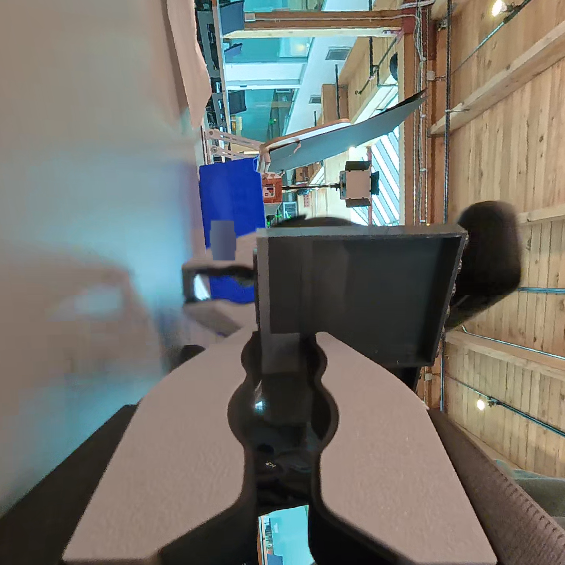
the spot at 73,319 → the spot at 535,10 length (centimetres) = 505.6
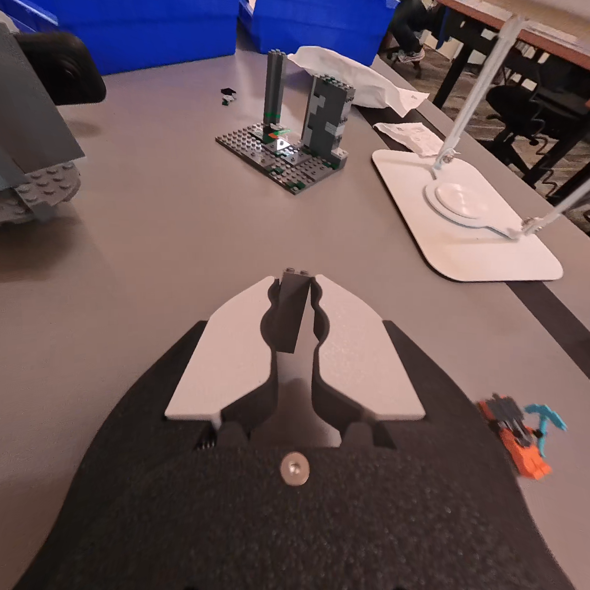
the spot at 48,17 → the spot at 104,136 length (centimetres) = 17.2
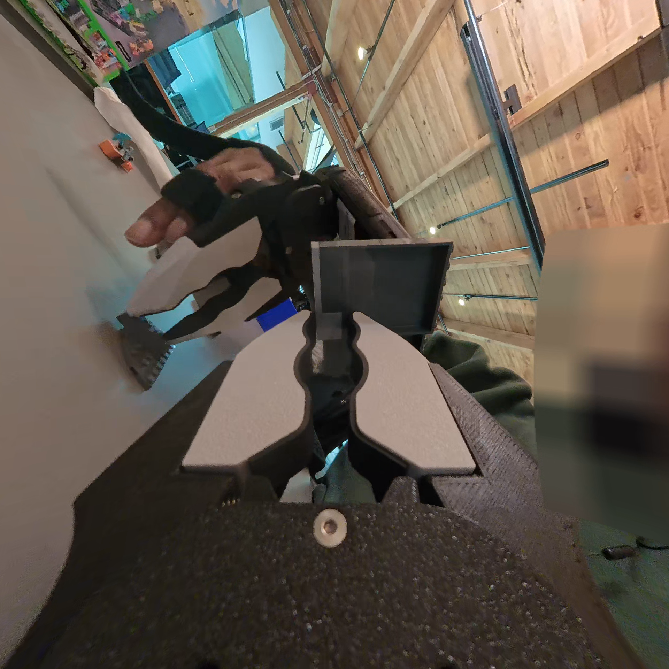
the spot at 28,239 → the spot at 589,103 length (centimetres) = 325.2
